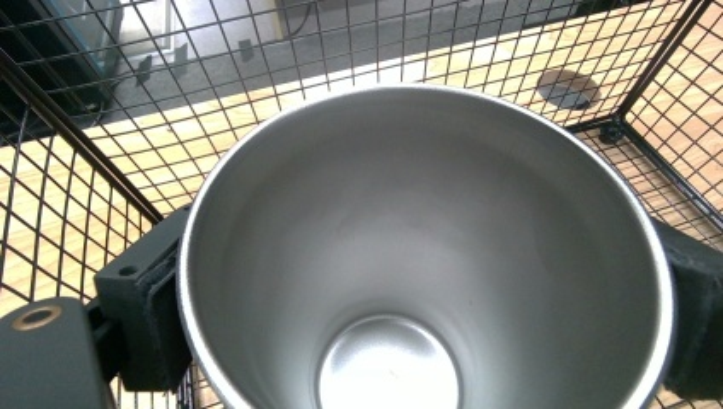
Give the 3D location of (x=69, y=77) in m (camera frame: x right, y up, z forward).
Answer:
(-0.816, 0.355, 1.023)

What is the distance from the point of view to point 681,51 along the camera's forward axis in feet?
1.054

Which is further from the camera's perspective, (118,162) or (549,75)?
(549,75)

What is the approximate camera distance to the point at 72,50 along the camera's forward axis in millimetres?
1034

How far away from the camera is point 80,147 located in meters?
0.156

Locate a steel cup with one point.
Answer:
(427, 256)

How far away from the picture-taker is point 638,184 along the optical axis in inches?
9.61

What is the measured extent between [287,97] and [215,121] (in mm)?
61

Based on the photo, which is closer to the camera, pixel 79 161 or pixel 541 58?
pixel 79 161

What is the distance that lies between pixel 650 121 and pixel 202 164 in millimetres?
337

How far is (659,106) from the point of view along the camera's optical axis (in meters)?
0.285

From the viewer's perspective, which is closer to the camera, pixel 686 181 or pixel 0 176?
pixel 686 181

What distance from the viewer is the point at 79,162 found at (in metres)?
0.280

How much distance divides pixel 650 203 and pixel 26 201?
16.70 inches

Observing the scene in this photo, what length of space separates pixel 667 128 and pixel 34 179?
471mm

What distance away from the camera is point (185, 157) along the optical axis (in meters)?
0.278

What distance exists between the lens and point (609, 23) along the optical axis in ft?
1.150

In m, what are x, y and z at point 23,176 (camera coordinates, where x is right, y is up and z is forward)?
(-0.253, 0.021, 0.274)
